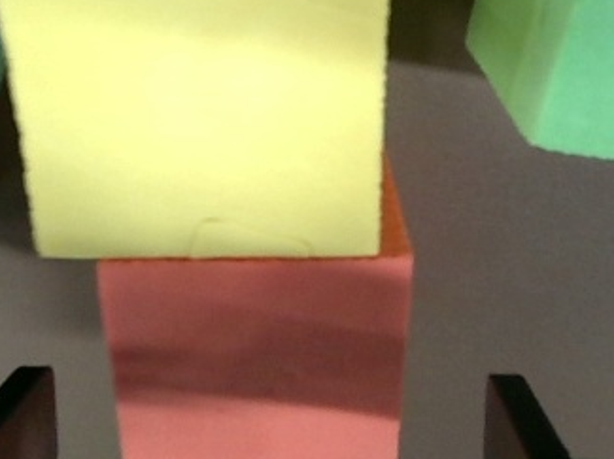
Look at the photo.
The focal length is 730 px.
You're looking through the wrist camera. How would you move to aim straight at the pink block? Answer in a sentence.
Aligning the claw with the pink block in the gripper frame takes 0.1 cm to the left and 1.7 cm up.

